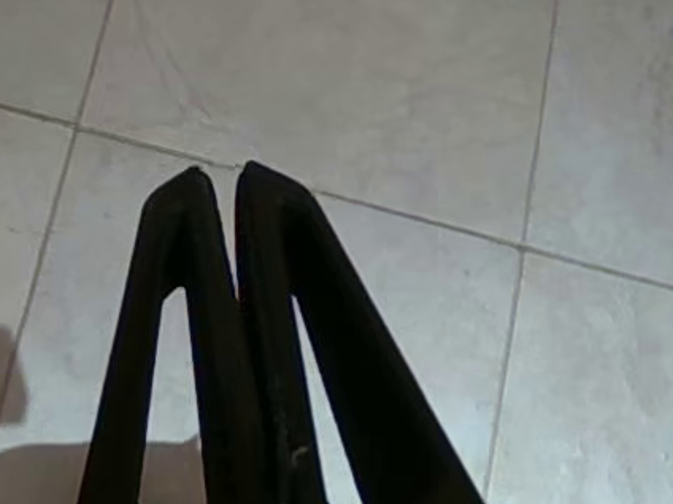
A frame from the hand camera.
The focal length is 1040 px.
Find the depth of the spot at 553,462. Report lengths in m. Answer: approx. 0.702 meters
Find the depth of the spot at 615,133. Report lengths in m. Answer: approx. 0.780 meters
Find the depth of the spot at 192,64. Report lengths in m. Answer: approx. 0.707 meters
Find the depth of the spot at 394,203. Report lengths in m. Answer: approx. 0.720 meters
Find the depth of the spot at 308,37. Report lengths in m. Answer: approx. 0.735 meters
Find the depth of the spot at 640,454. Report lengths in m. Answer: approx. 0.721 meters
